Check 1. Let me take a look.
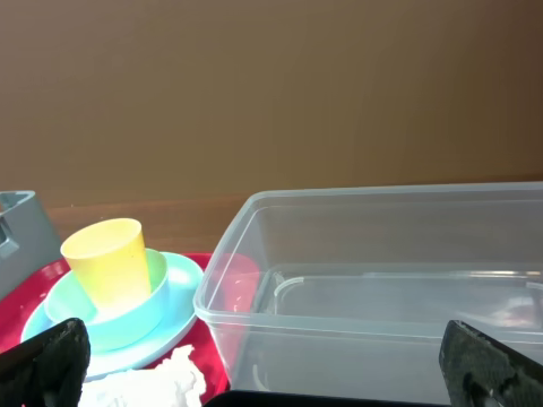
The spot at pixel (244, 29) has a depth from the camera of 52.2 centimeters.
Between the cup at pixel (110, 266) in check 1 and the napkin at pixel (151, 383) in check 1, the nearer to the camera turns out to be the napkin.
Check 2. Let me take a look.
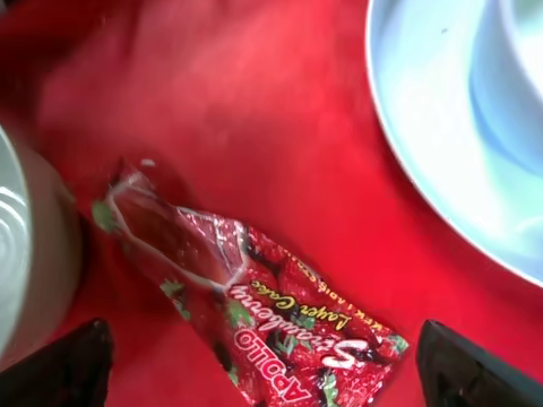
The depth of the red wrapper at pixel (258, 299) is 14.3 centimeters.
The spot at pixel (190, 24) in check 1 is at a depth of 52.6 centimeters.
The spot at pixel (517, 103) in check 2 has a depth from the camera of 14.2 centimeters.
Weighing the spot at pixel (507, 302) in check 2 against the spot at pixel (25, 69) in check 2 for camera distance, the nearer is the spot at pixel (507, 302) in check 2.
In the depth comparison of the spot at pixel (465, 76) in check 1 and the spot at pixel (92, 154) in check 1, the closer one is the spot at pixel (465, 76) in check 1.
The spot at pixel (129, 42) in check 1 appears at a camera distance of 54.9 centimeters.
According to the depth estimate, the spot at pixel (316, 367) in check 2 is 13.9 centimeters from the camera.
